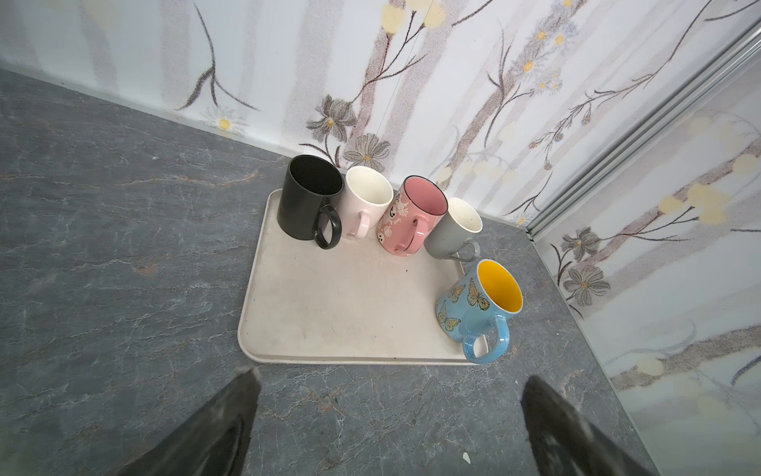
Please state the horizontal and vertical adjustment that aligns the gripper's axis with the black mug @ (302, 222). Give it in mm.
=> 124 left, 73 down
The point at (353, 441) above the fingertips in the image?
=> no
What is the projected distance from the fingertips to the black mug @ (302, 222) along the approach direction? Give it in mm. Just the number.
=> 301
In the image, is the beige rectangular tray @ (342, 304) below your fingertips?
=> no
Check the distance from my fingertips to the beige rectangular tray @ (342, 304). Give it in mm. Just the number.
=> 306
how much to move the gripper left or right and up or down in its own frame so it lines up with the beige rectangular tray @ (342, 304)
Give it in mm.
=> 65 left, 172 down
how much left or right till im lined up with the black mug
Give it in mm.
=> 124 left
